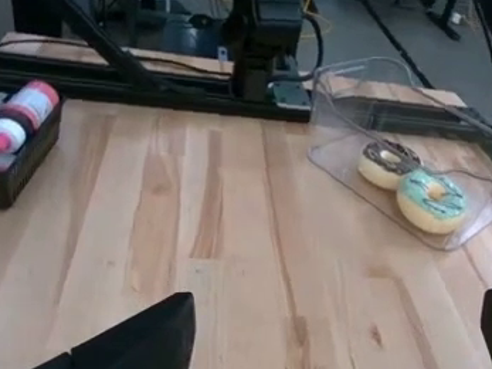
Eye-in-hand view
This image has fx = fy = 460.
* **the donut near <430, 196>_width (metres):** 0.08
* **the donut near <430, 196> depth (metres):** 0.52
